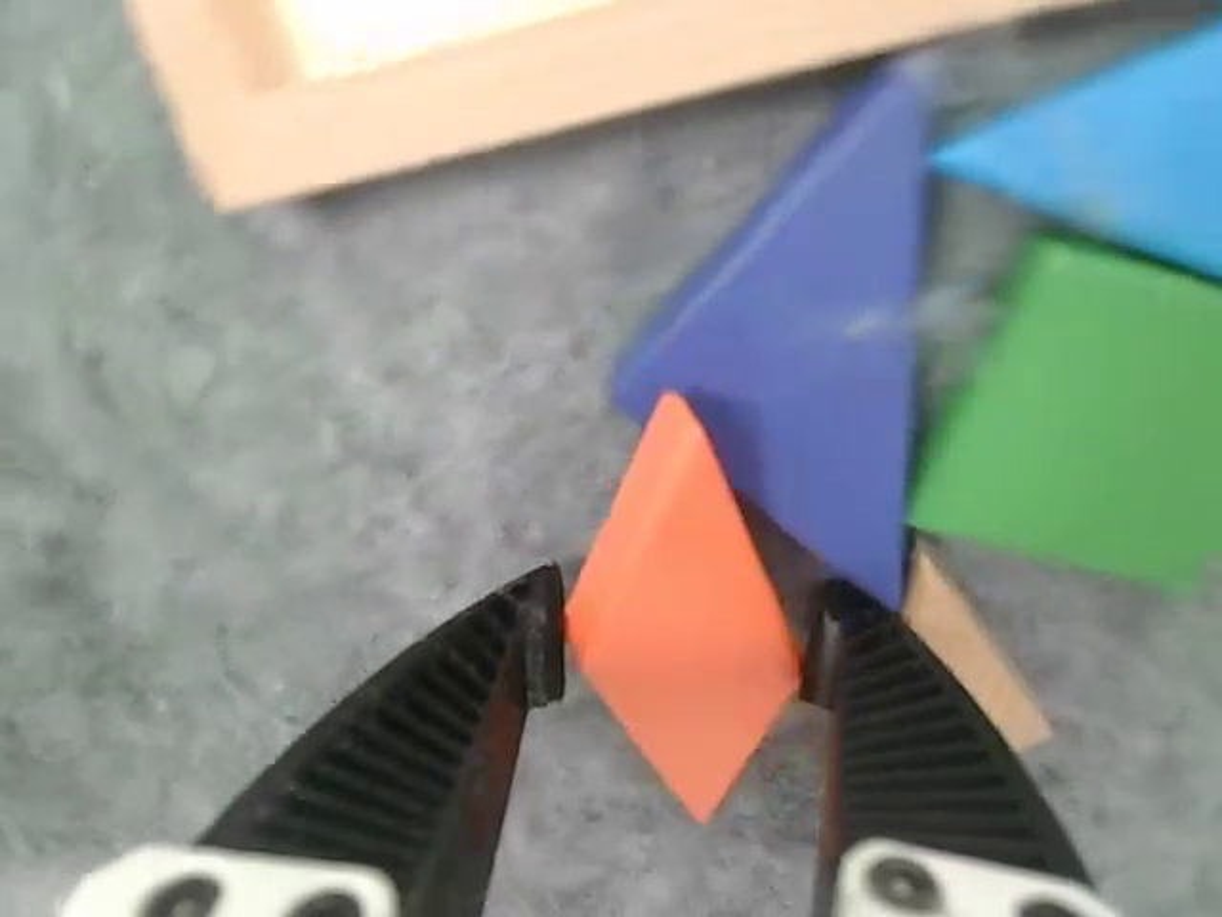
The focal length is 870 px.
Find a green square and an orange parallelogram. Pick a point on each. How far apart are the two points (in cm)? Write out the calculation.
Green square: pixel (1081, 421), depth ≈ 9.5 cm
Orange parallelogram: pixel (678, 610), depth ≈ 10.5 cm
Difference in the image plane ≈ 4.9 cm
Depth difference = 10.5 − 9.5 = 1.0 cm
Total distance = √(difference in the image plane² + depth difference²) = √(4.9² + 1.0²) = 5.0 cm
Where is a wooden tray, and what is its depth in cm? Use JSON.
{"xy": [516, 85], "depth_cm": 8.4}
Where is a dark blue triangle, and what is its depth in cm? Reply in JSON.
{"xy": [812, 365], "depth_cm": 9.7}
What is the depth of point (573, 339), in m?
0.106
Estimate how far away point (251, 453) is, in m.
0.118
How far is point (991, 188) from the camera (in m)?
0.093
